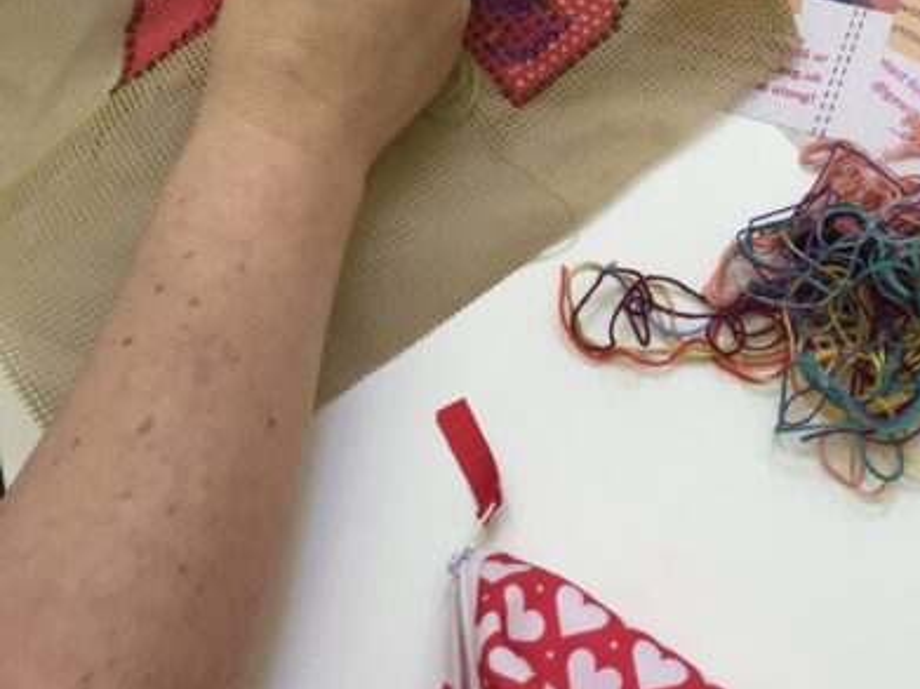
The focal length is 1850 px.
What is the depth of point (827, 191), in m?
0.744
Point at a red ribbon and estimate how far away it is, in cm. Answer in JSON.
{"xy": [471, 457], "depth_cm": 68.5}
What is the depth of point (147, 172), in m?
0.737
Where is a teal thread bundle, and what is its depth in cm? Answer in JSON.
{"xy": [848, 323], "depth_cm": 71.5}
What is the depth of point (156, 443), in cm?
61.1
